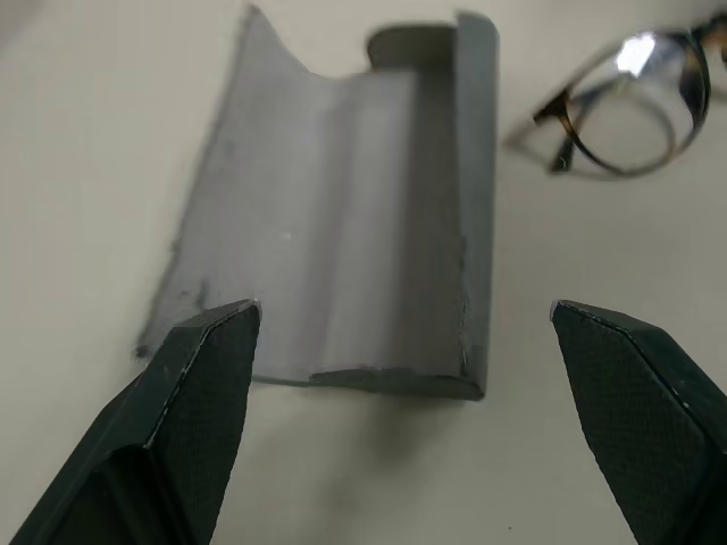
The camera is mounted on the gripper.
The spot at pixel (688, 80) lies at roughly eighteen centimetres from the camera.
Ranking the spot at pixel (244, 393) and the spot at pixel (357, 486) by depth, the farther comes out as the spot at pixel (357, 486).
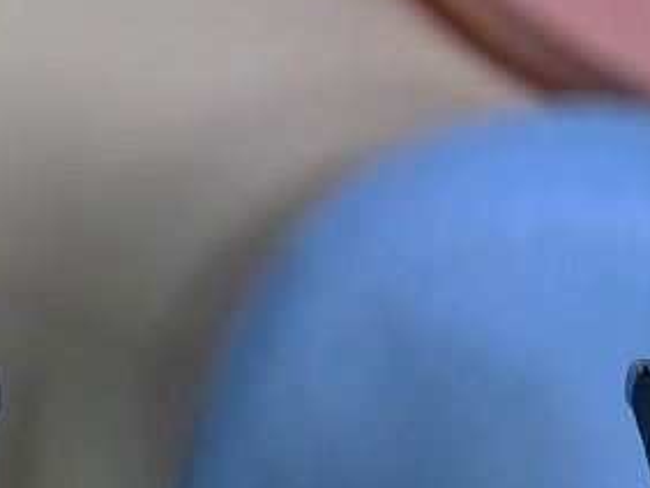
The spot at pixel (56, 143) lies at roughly seventeen centimetres from the camera.
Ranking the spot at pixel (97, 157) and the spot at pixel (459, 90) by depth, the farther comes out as the spot at pixel (459, 90).
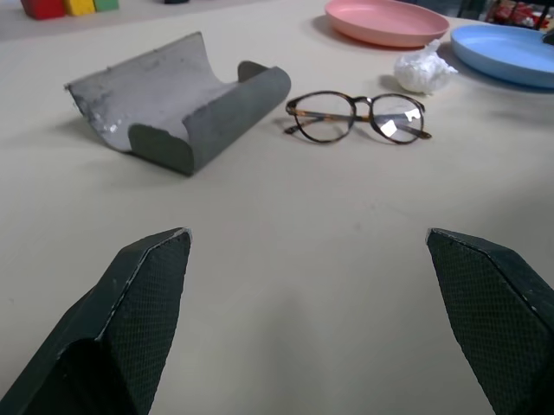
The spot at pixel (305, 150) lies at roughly twenty-six centimetres from the camera.
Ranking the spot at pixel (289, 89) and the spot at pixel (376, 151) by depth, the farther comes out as the spot at pixel (289, 89).
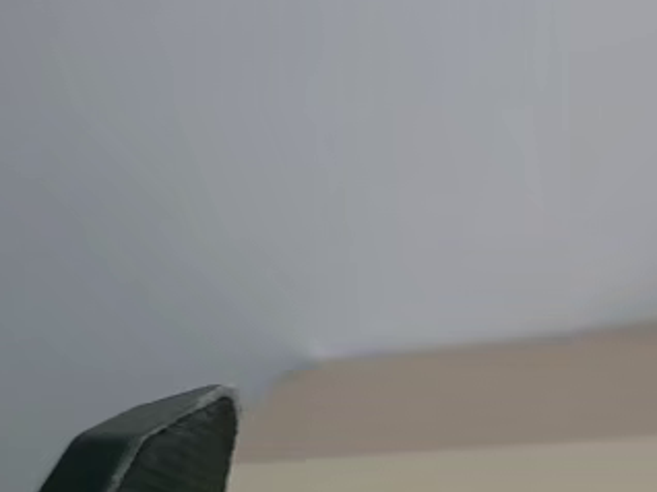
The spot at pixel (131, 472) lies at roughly seven centimetres from the camera.
